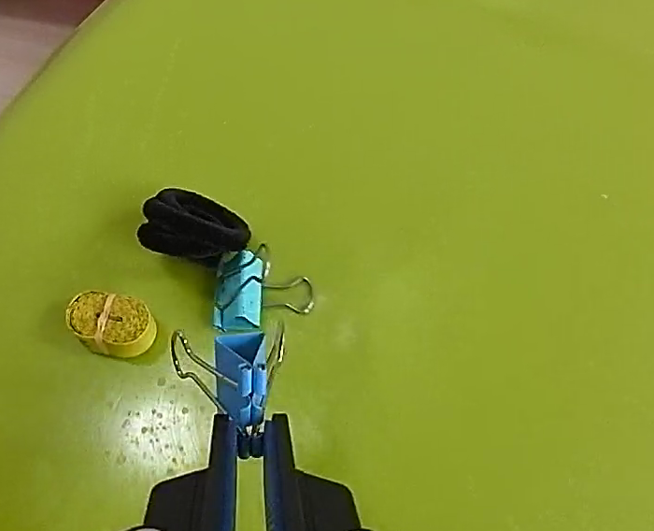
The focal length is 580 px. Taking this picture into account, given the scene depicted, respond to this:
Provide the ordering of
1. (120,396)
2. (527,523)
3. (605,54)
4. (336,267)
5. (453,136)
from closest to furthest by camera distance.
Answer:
(527,523) → (120,396) → (336,267) → (453,136) → (605,54)

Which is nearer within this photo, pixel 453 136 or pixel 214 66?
pixel 453 136

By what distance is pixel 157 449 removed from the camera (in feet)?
0.564

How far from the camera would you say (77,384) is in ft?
0.599

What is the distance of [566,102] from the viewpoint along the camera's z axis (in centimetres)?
23.8

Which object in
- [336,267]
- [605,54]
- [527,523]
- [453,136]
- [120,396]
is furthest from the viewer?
[605,54]

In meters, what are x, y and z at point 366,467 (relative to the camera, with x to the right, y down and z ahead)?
(0.013, 0.061, 0.168)

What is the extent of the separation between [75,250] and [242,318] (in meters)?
0.079

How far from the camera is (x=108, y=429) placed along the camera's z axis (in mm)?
175

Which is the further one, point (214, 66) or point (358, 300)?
point (214, 66)

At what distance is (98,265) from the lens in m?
0.206

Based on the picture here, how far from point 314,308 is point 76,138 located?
137 mm

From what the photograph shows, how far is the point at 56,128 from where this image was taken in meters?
0.242

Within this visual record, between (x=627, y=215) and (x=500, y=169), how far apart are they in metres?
0.056

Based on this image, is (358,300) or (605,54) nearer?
(358,300)

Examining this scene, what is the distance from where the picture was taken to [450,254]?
0.665 feet

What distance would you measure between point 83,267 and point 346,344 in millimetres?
103

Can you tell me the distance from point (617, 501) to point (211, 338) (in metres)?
0.148

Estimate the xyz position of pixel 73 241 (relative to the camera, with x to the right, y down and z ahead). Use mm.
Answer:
(-99, -10, 211)

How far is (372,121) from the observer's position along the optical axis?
233 mm

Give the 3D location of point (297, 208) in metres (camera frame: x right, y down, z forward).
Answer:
(-0.011, -0.021, 0.214)

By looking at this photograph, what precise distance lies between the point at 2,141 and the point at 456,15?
23.3 centimetres

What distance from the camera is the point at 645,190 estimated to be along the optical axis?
0.706 feet
